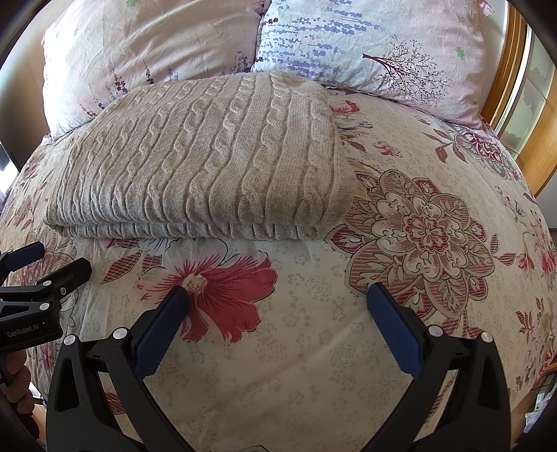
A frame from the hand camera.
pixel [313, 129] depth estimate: 12.3 centimeters
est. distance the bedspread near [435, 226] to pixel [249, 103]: 18.1 centimeters
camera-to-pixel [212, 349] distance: 10.2 centimeters
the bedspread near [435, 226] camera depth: 14.6 centimeters
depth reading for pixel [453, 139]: 22.0 centimeters
